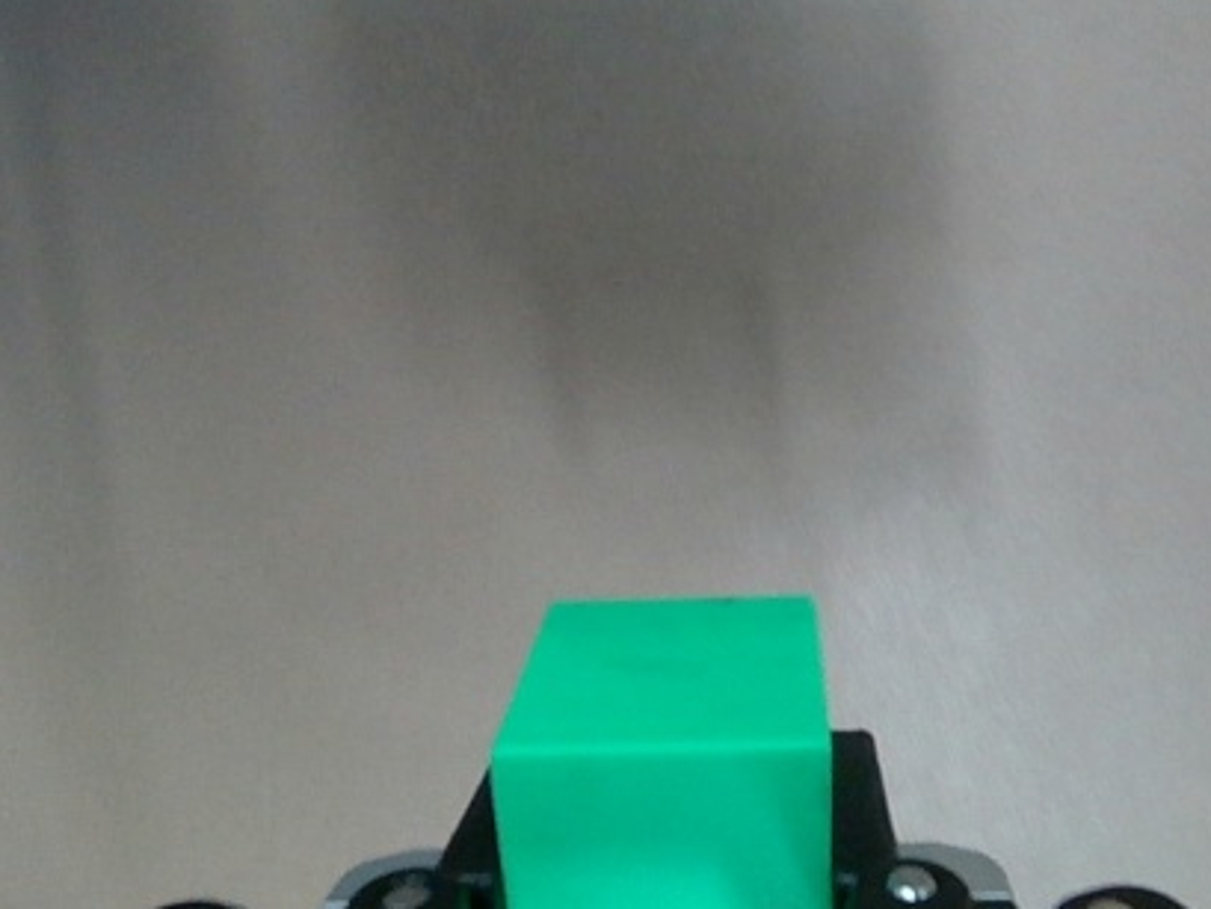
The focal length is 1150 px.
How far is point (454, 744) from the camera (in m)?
0.27
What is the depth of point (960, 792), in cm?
26.6
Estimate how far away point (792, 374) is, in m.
0.26
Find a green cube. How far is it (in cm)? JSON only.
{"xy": [667, 753], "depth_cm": 11.5}
